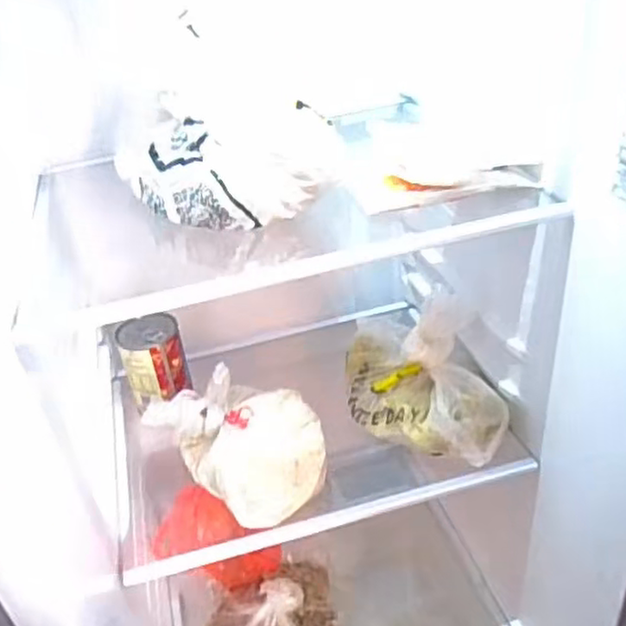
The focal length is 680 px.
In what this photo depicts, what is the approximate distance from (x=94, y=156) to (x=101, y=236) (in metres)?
0.091

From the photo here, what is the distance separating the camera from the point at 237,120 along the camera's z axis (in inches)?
24.20

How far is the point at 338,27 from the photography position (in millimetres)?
775

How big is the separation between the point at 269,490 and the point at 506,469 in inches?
9.82

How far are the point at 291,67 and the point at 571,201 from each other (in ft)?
1.243

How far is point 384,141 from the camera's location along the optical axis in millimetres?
645

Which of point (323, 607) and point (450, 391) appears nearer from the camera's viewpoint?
point (450, 391)

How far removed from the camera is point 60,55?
0.722 m

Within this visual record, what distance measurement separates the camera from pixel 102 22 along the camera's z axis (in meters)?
0.729

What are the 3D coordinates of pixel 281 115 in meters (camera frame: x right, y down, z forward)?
(-0.029, -0.179, 0.633)

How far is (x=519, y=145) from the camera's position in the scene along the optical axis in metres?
0.603

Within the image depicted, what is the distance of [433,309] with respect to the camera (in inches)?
28.81

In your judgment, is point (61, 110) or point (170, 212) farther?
point (61, 110)

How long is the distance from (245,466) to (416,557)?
2.074 feet

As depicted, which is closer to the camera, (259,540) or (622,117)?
(622,117)

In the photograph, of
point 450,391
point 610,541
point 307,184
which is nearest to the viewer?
point 307,184

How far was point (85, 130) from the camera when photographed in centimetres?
76.8

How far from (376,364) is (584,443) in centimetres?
24.4

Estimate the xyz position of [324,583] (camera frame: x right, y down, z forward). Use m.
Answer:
(0.015, 0.363, 0.896)

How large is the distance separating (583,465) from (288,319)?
0.426 metres

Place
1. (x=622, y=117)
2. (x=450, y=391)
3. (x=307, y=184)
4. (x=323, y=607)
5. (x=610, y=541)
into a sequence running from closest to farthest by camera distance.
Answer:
(x=622, y=117) < (x=307, y=184) < (x=610, y=541) < (x=450, y=391) < (x=323, y=607)

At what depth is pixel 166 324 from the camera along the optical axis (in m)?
0.782

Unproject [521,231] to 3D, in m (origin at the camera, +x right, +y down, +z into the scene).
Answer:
(0.189, -0.073, 0.631)
